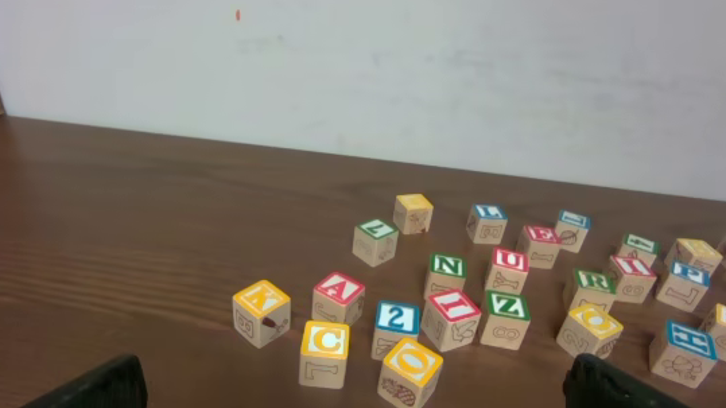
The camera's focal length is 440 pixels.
(1) Loading items starting from the right side of the image, is the wooden cube @ column 451, row 313 loaded after or before the wooden block @ column 326, row 334?
[A] after
[B] before
Solution: B
(2) The arm nudges the wooden cube @ column 451, row 313 directly toward the wooden block @ column 326, row 334. In which image direction does the wooden cube @ column 451, row 313 move, right or left?
[A] left
[B] right
Solution: A
